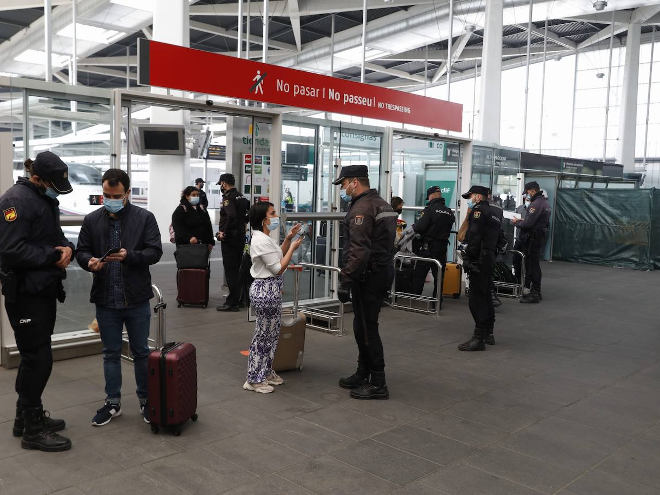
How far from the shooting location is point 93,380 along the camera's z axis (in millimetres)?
4925

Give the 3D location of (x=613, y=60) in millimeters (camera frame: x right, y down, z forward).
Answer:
(12883, -8518, 26721)

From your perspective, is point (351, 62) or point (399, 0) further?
point (351, 62)

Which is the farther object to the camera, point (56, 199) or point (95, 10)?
point (95, 10)

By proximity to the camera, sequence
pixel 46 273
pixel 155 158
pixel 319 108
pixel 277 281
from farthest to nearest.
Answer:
pixel 155 158 → pixel 319 108 → pixel 277 281 → pixel 46 273

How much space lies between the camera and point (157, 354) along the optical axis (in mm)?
3806

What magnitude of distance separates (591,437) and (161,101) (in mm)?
5006

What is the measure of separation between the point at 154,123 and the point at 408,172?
601cm

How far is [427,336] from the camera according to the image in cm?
690

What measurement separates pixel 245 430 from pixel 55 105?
3637 mm

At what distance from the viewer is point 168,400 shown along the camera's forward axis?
3762 millimetres

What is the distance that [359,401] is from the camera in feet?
15.2

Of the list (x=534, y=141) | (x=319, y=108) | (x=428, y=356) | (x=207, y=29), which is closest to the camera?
(x=428, y=356)

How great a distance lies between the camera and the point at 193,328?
6.90 m

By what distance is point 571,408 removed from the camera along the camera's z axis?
460cm

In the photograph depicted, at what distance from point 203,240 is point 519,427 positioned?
5603mm

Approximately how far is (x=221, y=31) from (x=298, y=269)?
52.5 ft

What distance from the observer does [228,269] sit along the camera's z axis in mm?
8050

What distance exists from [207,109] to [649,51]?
27.1m

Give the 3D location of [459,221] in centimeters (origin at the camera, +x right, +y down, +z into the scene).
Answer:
(226, -45, 1031)

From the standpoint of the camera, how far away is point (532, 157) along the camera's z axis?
582 inches

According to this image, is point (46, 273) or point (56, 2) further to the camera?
point (56, 2)

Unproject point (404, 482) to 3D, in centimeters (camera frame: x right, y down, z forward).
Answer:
(41, 131, 328)
